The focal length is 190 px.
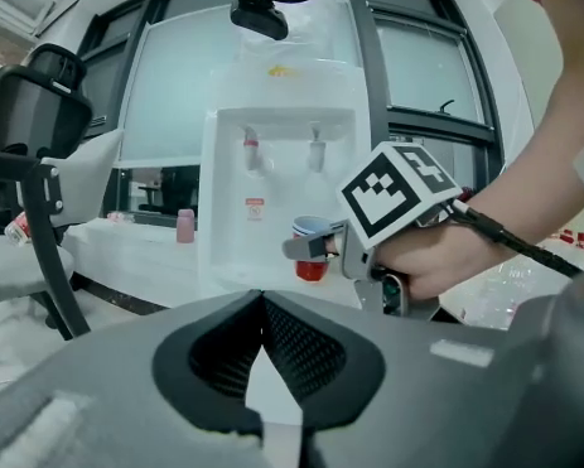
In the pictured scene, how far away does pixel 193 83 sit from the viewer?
842mm

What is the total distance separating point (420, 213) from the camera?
125 millimetres

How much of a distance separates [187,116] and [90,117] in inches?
21.83

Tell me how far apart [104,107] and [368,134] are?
1.973 m

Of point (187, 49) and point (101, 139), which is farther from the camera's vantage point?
point (187, 49)

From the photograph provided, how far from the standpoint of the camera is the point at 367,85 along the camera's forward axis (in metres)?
0.799

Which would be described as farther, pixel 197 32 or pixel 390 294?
pixel 197 32

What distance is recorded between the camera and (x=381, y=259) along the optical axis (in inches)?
6.74

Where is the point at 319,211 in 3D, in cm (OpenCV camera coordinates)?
(5.0, -4.0, 34.0)

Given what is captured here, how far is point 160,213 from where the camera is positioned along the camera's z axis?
1.001m

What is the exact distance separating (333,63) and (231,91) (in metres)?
0.195

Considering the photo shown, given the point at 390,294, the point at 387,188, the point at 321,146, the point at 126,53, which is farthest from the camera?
the point at 126,53

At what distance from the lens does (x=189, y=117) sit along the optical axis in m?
0.891

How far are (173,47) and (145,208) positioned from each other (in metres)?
1.201

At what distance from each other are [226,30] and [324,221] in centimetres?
144.9

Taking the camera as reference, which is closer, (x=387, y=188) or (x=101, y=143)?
(x=387, y=188)

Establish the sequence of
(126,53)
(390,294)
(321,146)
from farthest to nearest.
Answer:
(126,53) → (321,146) → (390,294)

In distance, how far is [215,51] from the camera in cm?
79.7

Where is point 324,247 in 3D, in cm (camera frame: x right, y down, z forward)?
(3.7, 1.6, 21.6)

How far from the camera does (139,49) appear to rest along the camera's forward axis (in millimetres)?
722

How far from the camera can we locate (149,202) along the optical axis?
3.296ft

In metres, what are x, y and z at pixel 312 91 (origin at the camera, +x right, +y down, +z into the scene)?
(0.043, -0.238, 0.270)

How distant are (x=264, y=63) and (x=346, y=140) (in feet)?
0.679
